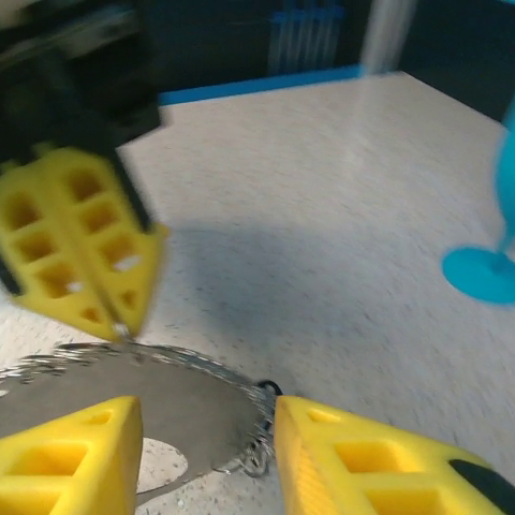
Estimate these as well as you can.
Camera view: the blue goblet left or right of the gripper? Right.
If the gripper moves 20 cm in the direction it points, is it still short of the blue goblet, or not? Yes.
